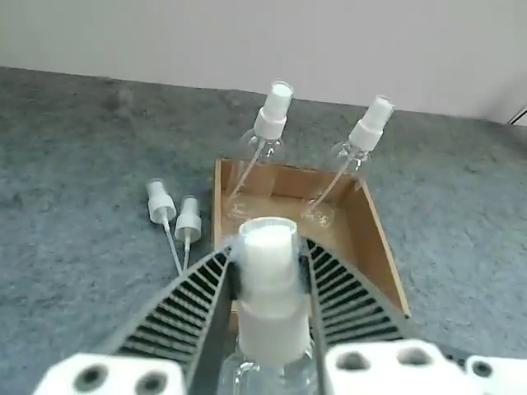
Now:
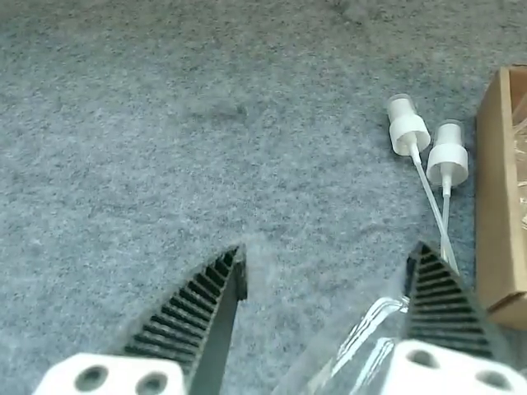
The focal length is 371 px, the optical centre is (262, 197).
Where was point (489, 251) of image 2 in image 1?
hidden
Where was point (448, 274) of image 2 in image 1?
on the gripper
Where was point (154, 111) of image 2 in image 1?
out of view
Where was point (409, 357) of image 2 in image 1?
on the gripper
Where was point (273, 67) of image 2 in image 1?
[48, 158]
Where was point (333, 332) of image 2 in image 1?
hidden
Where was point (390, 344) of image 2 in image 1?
hidden
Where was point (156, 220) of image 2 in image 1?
out of view
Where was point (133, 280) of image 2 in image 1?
out of view
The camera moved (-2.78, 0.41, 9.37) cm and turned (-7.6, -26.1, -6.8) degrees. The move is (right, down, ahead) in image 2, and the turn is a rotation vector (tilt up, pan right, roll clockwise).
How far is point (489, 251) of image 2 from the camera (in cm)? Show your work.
In image 1: hidden, so can't triangulate
Depth: about 18.9 cm
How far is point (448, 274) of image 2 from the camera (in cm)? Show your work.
In image 1: it moves with the camera, so can't triangulate
Depth: about 10.1 cm
